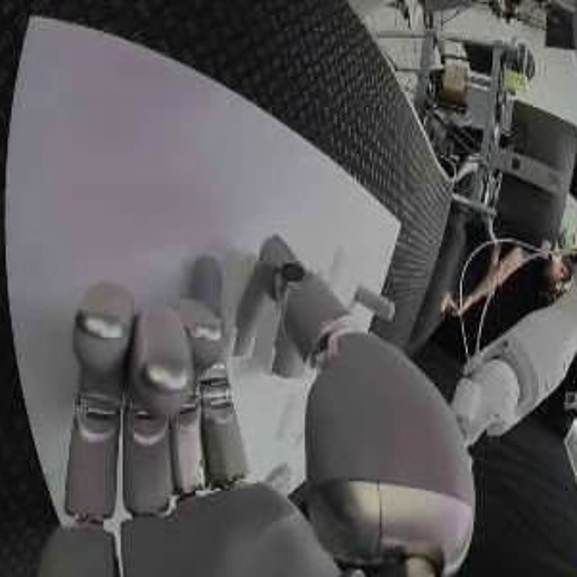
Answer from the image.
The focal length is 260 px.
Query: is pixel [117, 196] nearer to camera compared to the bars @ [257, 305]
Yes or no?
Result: Yes.
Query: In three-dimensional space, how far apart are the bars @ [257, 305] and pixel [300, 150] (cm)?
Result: Roughly 8.8 cm in a straight line.
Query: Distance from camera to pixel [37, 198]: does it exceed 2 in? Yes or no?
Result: Yes.
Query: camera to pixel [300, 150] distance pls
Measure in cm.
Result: Roughly 16.7 cm.
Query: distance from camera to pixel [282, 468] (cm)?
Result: About 29.9 cm.
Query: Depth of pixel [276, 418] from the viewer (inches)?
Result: 9.9 in.
